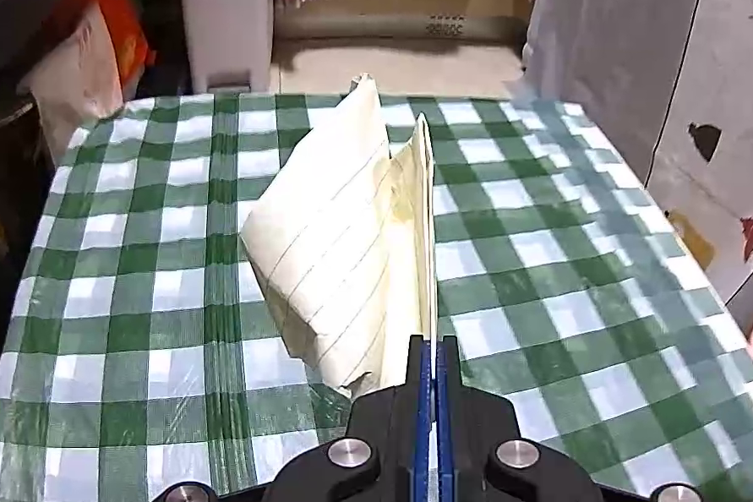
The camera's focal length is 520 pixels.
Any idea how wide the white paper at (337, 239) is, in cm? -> 5.0 cm
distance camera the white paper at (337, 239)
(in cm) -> 12.8 cm
